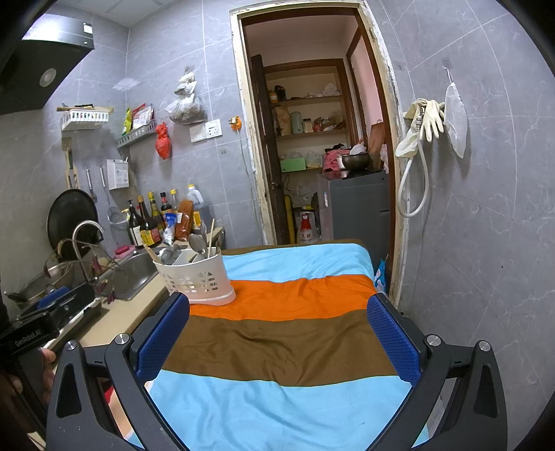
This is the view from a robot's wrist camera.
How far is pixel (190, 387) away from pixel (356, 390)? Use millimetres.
254

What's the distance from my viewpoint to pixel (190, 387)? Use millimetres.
256

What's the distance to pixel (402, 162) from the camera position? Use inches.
34.6

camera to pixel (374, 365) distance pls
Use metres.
0.249

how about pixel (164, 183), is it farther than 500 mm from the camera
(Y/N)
Y

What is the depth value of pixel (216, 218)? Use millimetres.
1098

